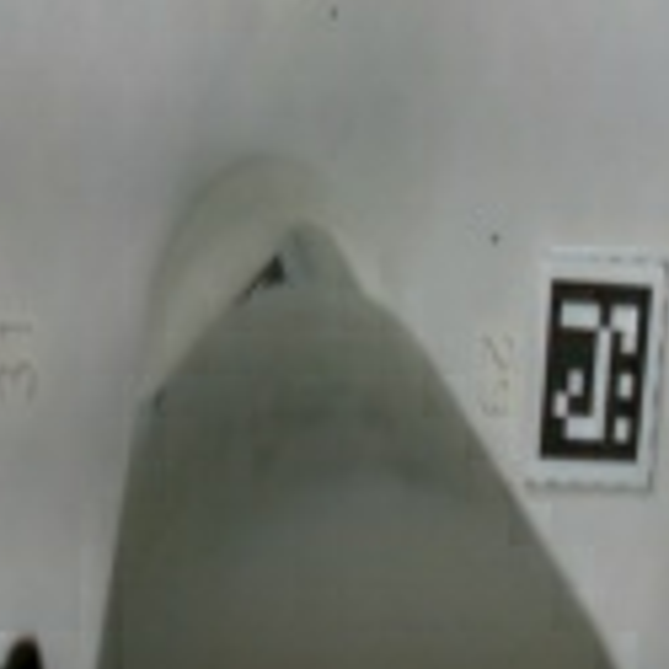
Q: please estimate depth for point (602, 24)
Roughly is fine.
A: 0.15 meters
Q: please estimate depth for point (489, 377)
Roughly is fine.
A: 0.15 meters
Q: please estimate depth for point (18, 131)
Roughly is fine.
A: 0.14 meters
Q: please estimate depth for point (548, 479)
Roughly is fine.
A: 0.16 meters
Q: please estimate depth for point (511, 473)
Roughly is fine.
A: 0.16 meters
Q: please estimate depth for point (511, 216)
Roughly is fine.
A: 0.15 meters
